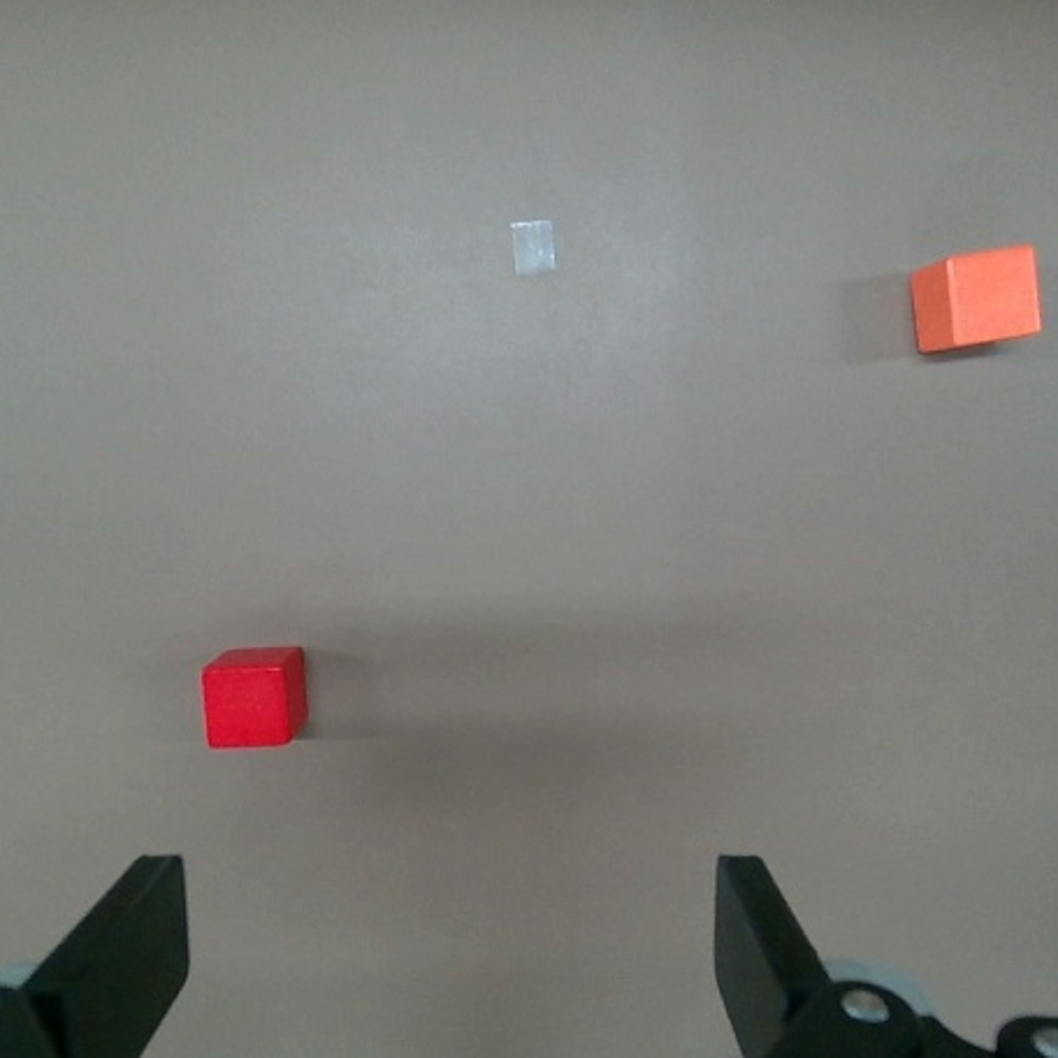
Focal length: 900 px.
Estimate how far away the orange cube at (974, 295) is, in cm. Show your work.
True size ~ 5.2 cm
Edges: (967, 253), (983, 346)
Size in the image = sqrt((983 - 967)**2 + (346 - 253)**2) = 94 px
Depth = focal length * true size / size in the image = 900 * 5.2 / 94 = 49.8 cm
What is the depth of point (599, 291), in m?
0.539
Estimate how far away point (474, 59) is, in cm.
52.3
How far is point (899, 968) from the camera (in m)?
0.589
